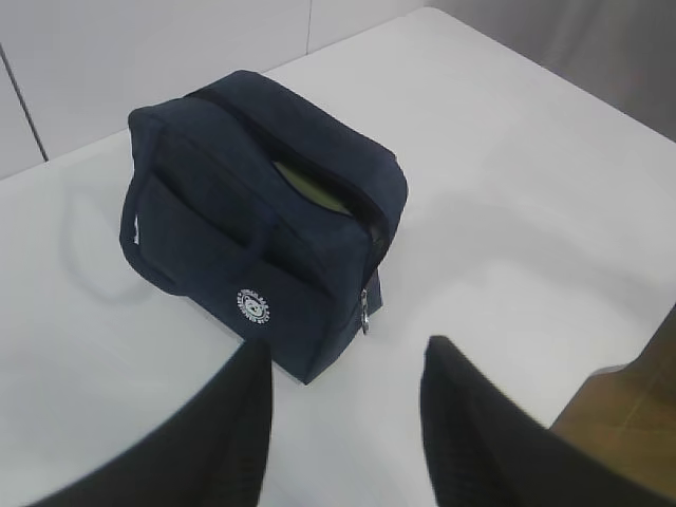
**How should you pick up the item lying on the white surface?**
Pinch a fold of it and lift gently.

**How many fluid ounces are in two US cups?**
16 fluid ounces

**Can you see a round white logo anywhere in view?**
Yes, there is one.

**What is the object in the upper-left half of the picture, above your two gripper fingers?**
It is a dark navy fabric bag.

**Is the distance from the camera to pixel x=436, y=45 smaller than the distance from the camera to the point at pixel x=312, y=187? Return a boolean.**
False

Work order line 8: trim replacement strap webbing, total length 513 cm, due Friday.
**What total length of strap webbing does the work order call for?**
The work order calls for 513 cm of strap webbing.

